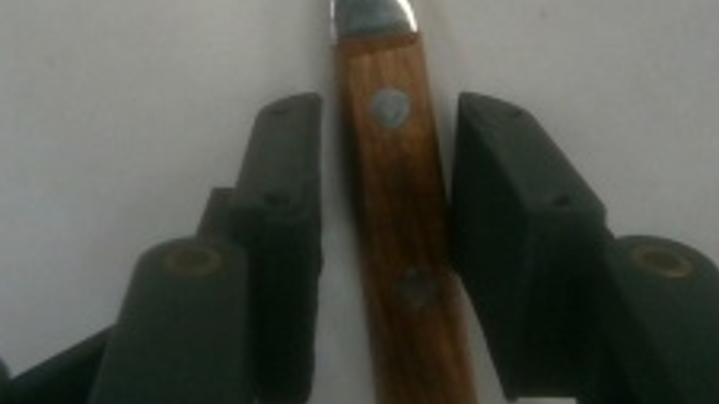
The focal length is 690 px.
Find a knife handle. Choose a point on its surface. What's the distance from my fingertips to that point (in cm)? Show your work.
Where the fingertips would meet: pixel (381, 142), depth ≈ 11.2 cm
Knife handle: pixel (415, 306), depth ≈ 8.6 cm
Ahead = object depth − fingertip depth = 8.6 − 11.2 = -2.6 cm
Right of the fingertips ≈ 0.2 cm
Down from the fingertips ≈ 1.9 cm
Total distance = √(ahead² + right² + down²) = √((-2.6)² + 0.2² + 1.9²) = 3.2 cm
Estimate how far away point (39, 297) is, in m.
0.115
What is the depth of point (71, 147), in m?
0.114
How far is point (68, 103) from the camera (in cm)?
11.3
